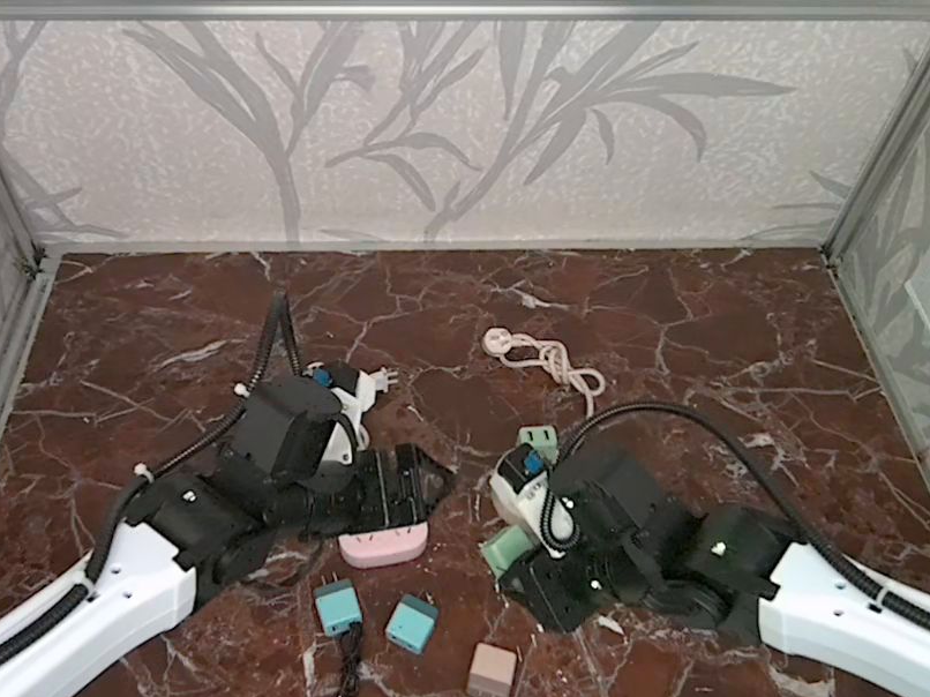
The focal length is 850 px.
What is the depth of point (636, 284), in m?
1.21
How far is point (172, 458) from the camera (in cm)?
61.7
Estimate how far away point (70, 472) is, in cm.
100.6
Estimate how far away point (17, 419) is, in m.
1.06
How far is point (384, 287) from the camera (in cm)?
119.7
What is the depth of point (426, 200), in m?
1.23
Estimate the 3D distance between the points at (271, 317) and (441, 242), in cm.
67.8
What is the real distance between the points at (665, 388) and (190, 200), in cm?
70.3
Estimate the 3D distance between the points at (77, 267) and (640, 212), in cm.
82.5
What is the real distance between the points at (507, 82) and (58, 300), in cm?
68.1
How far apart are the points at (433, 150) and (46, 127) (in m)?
0.51
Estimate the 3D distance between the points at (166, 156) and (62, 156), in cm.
14.0
